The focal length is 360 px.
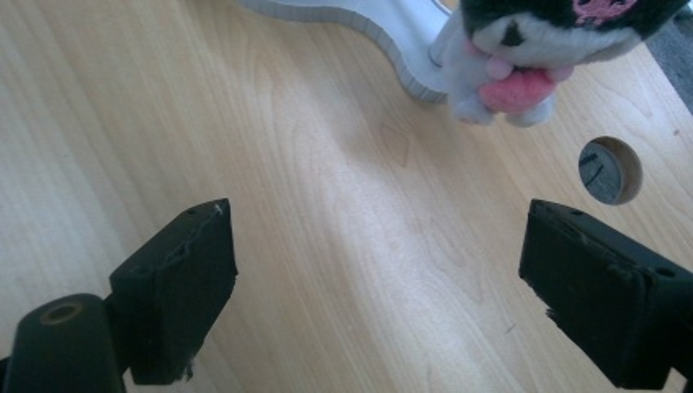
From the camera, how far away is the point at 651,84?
10.44 inches

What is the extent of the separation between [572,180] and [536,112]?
0.113 m

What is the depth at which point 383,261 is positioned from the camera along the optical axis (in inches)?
8.70

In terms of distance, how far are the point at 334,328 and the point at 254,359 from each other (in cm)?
4.9

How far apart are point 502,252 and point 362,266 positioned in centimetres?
9.3

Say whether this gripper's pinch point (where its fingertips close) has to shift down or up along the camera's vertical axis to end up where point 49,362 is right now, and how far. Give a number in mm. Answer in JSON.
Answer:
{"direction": "down", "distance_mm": 17}

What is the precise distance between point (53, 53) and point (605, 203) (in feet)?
1.230

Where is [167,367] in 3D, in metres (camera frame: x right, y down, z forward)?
(-0.033, 0.032, 0.066)

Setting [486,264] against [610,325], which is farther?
[486,264]

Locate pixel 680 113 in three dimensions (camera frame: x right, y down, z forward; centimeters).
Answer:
(25.0, -6.1, 26.4)

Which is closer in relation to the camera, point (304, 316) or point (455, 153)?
point (304, 316)

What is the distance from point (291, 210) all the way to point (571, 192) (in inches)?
7.51

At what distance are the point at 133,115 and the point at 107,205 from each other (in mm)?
57

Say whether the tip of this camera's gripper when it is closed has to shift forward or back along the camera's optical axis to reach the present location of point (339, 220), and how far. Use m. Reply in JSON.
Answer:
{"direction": "forward", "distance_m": 0.109}

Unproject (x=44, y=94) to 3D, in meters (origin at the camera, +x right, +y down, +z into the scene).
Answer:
(-0.182, -0.062, 0.213)

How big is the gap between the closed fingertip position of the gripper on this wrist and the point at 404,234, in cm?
11.7

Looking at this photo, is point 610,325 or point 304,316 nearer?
point 610,325

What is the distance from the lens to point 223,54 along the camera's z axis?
23.0 centimetres

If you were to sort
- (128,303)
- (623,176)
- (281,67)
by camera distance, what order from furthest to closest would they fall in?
(623,176) > (281,67) > (128,303)

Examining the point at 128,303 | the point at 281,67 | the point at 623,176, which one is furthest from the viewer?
the point at 623,176

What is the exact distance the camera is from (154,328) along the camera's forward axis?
0.064m

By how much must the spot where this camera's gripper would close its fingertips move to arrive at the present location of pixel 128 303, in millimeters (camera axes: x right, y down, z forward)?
(-47, 12, -50)

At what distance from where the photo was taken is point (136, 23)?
22.7 cm

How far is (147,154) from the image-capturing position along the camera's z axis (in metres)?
0.215

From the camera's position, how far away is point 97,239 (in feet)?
0.670

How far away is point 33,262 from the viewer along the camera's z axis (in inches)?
7.82

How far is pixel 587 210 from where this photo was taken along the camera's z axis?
9.59 inches
